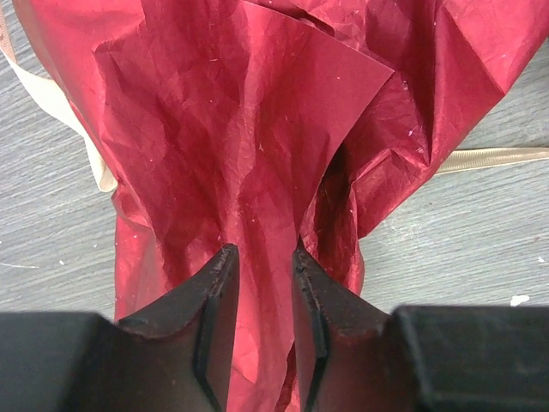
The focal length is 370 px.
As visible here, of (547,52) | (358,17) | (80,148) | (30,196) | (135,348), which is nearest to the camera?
(135,348)

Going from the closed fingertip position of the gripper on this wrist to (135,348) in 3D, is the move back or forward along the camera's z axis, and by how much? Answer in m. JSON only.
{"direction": "back", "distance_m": 0.106}

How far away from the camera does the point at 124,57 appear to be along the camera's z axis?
0.446 feet

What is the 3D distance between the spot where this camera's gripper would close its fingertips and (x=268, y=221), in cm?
2.2

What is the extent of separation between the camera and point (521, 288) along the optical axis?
0.21 meters

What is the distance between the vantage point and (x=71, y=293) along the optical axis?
0.28 m

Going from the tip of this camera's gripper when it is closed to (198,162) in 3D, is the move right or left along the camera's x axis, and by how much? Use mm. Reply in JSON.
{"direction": "left", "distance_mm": 29}

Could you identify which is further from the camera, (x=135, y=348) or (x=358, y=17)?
(x=358, y=17)

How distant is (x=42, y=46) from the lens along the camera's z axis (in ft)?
0.45

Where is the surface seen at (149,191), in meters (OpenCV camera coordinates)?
(-0.052, -0.006, 0.154)

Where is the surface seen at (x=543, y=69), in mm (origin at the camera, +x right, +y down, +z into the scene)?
(126, -64, 175)

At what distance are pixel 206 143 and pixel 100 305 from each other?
0.19 meters

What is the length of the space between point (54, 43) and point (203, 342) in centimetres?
12.2

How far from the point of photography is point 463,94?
132 millimetres

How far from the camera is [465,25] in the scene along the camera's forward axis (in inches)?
5.03

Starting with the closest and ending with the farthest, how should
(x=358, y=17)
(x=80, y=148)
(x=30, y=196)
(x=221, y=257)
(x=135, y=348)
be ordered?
(x=135, y=348)
(x=221, y=257)
(x=358, y=17)
(x=80, y=148)
(x=30, y=196)

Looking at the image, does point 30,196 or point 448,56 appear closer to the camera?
point 448,56

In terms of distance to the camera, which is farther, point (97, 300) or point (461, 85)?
point (97, 300)

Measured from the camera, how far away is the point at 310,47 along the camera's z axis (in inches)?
5.42

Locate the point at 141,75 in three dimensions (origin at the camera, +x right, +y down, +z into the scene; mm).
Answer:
(-51, -50, 141)

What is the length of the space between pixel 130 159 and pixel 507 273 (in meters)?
0.20

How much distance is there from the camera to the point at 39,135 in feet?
0.81

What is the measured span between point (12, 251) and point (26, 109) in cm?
11.5

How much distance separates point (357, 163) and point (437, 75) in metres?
0.04

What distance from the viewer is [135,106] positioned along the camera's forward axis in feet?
0.47

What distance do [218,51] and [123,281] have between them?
0.17 metres

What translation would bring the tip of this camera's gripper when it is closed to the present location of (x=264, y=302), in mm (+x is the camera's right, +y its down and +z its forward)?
(0, 28, 29)
